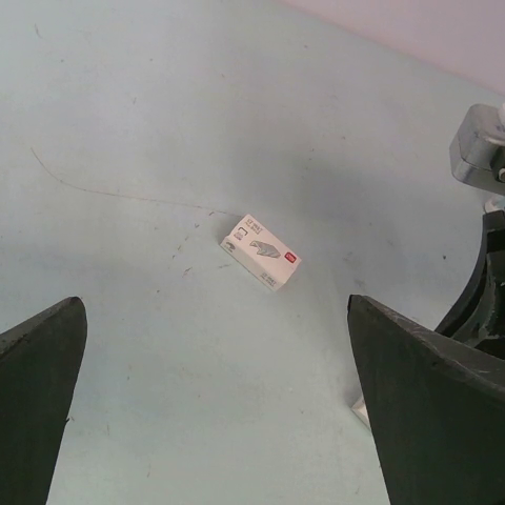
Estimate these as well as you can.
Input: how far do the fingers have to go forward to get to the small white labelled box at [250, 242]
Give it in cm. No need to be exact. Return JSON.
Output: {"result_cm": 14}
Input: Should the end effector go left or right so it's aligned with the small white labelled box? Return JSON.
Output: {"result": "right"}
